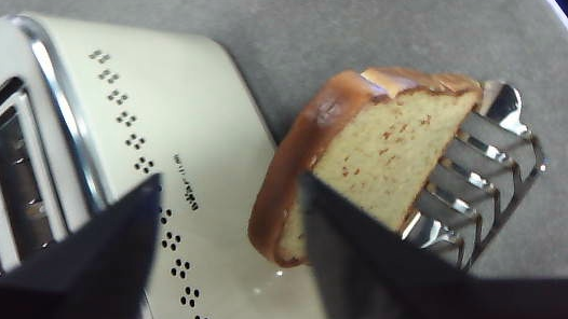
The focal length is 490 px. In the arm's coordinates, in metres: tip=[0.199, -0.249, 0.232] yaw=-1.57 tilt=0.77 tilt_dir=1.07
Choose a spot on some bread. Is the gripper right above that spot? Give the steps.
Bread: at (368, 154)
Spot straight below the gripper: (476, 132)
Gap right in the picture ≈ -0.021 m
Gap up in the picture ≈ -0.003 m
Picture right, in the arm's axes = (cos(yaw), sin(yaw)) = (cos(-1.57), sin(-1.57)) = (0.001, -1.000)
Picture up, in the arm's axes = (-sin(yaw), cos(yaw)) = (1.000, 0.001)
Move = gap right × picture right + gap up × picture up = -0.021 × (0.001, -1.000) + (-0.003) × (1.000, 0.001) = (-0.003, 0.021) m
Target = tip + move = (0.199, -0.249) + (-0.003, 0.021) = (0.196, -0.228) m
Distance to move = √((-0.003)² + 0.021²) = 0.021 m
Lined up (within 0.02 m)? 0.021 ≥ 0.02, so no
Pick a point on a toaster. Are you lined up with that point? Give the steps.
Toaster: at (170, 154)
Spot straight below the gripper: (476, 132)
Gap right in the picture ≈ -0.121 m
Gap up in the picture ≈ -0.008 m
Picture right, in the arm's axes = (cos(yaw), sin(yaw)) = (cos(-1.57), sin(-1.57)) = (0.001, -1.000)
Picture up, in the arm's axes = (-sin(yaw), cos(yaw)) = (1.000, 0.001)
Move = gap right × picture right + gap up × picture up = -0.121 × (0.001, -1.000) + (-0.008) × (1.000, 0.001) = (-0.008, 0.121) m
Target = tip + move = (0.199, -0.249) + (-0.008, 0.121) = (0.191, -0.128) m
Distance to move = √((-0.008)² + 0.121²) = 0.121 m
Lined up (within 0.02 m)? 0.121 ≥ 0.02, so no
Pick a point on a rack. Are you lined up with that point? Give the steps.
Rack: at (487, 175)
Spot straight below the gripper: (476, 132)
Gap right in the picture ≈ 0.006 m
Gap up in the picture ≈ -0.025 m
Picture right, in the arm's axes = (cos(yaw), sin(yaw)) = (cos(-1.57), sin(-1.57)) = (0.001, -1.000)
Picture up, in the arm's axes = (-sin(yaw), cos(yaw)) = (1.000, 0.001)
Move = gap right × picture right + gap up × picture up = 0.006 × (0.001, -1.000) + (-0.025) × (1.000, 0.001) = (-0.025, -0.006) m
Target = tip + move = (0.199, -0.249) + (-0.025, -0.006) = (0.174, -0.255) m
Distance to move = √((-0.025)² + (-0.006)²) = 0.026 m
Lined up (within 0.02 m)? 0.026 ≥ 0.02, so no
